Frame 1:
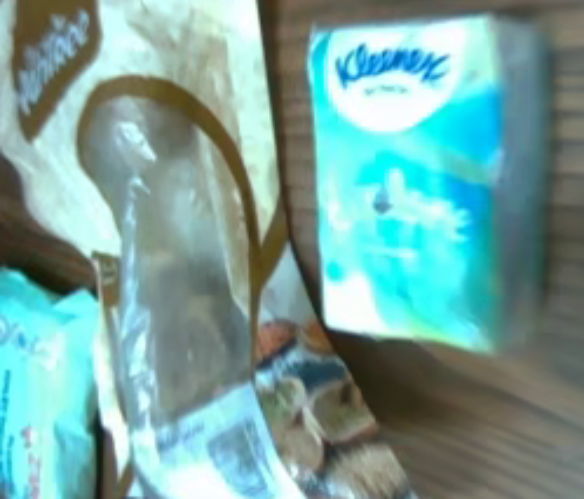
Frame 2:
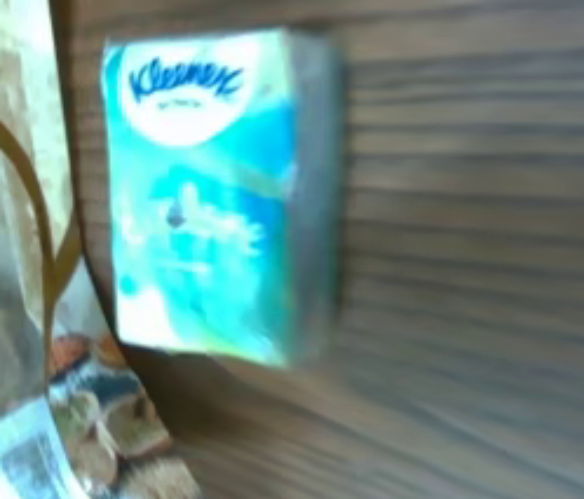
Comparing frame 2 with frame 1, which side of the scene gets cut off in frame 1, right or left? Right
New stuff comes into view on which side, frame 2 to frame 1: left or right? Left
